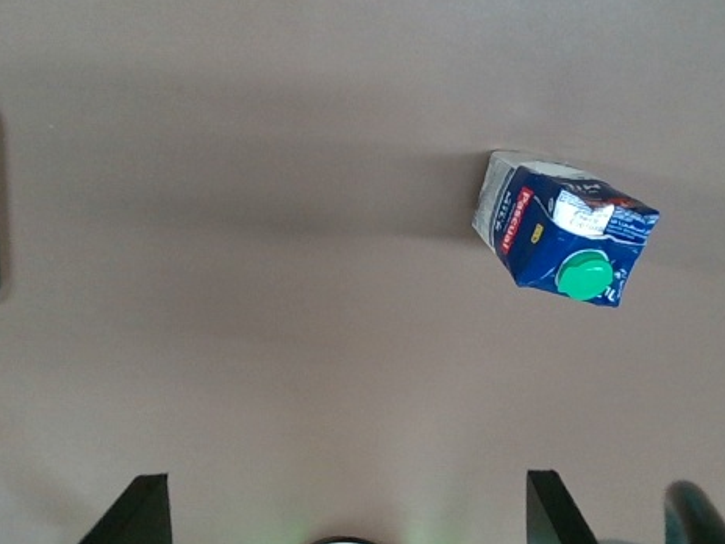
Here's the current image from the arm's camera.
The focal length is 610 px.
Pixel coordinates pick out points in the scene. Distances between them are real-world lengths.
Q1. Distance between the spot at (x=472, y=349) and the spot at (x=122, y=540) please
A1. 51cm or so.

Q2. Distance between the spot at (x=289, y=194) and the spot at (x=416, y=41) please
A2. 18cm or so.

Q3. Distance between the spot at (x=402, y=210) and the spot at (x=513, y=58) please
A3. 16cm or so.

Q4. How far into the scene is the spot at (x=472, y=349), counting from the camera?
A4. 61cm.

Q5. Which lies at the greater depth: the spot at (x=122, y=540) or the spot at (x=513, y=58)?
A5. Farther: the spot at (x=513, y=58)

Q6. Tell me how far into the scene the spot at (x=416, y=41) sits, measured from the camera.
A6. The spot at (x=416, y=41) sits about 50cm away.

